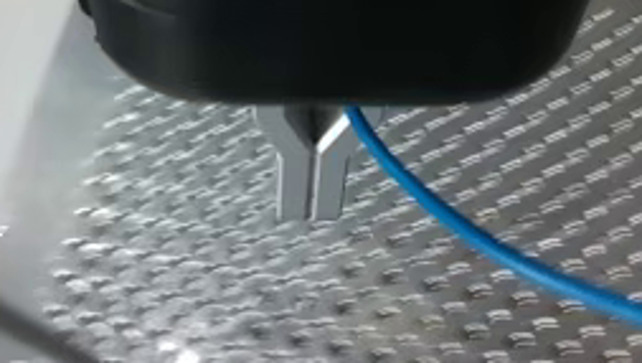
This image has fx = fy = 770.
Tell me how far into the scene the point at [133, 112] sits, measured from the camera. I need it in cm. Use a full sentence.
The point at [133, 112] sits 45.2cm from the camera.
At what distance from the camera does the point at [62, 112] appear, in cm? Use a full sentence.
The camera sees the point at [62, 112] at a depth of 46.0cm.
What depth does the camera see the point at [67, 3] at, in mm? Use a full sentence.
The point at [67, 3] lies at roughly 503mm from the camera.
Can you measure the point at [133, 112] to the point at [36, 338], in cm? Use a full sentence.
As the crow flies, the point at [133, 112] to the point at [36, 338] is 14.0cm.
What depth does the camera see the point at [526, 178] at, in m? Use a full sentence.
From the viewpoint of this photo, the point at [526, 178] is 0.403m away.
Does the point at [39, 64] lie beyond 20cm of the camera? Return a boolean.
true
